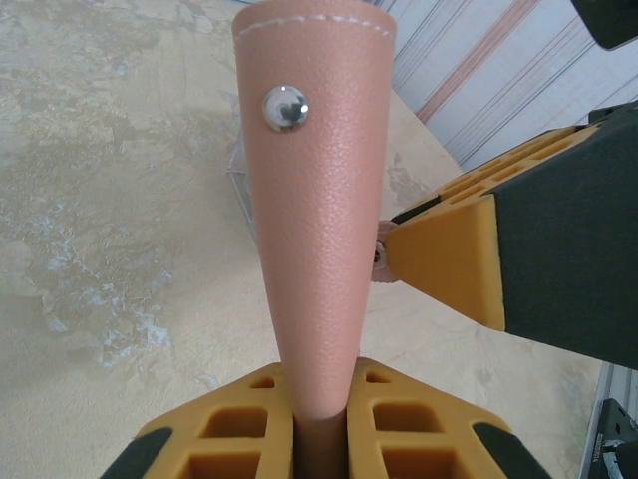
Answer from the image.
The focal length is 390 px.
Find the distance between the point at (424, 144) and the camera.
=> 0.628 m.
Which has more distance from the camera: the point at (558, 258) or the point at (416, 109)?
=> The point at (416, 109).
Guess how far the point at (79, 143) is from the lens.
=> 0.289 m.
What's the distance from my viewpoint to the point at (399, 19)?
=> 0.726 m.
distance camera the point at (204, 39)
=> 0.464 m.
The point at (560, 26): more than 0.8 m from the lens or not? Yes or no?
=> No.
Can you measure the point at (416, 109) to the point at (204, 39)?
=> 0.434 m.
